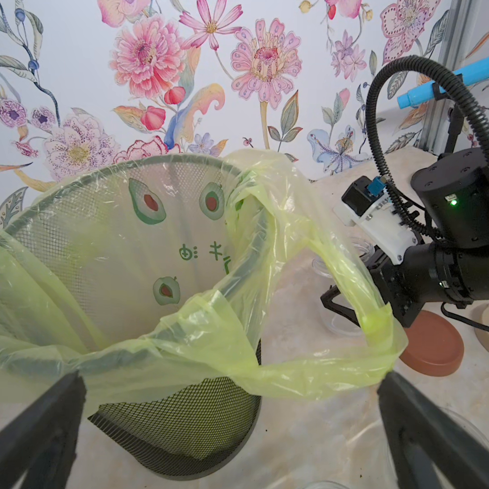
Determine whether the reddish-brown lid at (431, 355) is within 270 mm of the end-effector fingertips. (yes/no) No.
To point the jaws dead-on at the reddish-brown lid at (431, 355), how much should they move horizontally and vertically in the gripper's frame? Right 252 mm, down 225 mm.
